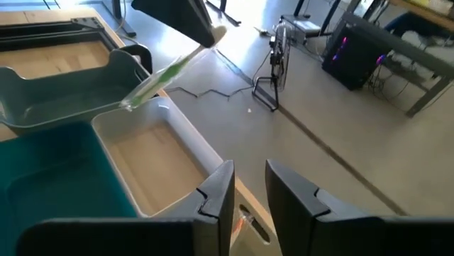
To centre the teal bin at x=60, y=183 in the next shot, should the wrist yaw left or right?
left
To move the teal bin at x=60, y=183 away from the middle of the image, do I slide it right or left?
left
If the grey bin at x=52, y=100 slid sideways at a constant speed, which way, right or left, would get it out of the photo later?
right
